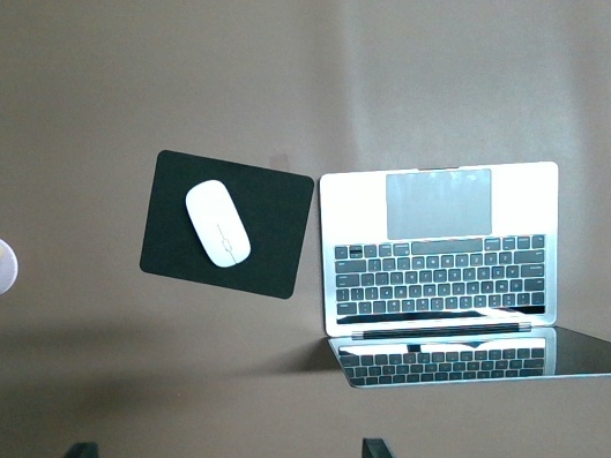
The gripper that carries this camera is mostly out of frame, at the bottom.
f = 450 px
### Does the white mouse appear on the right-hand side relative to the gripper? Write 1 for yes and 0 for no.
0

### how far ahead of the gripper tips is the white mouse along its axis
I need it in centimeters. Just the number.
41.1

### up or down, end-effector frame, gripper line to the white mouse, how far
I need it in centimeters. Just the number. Positive means down.
-11.4

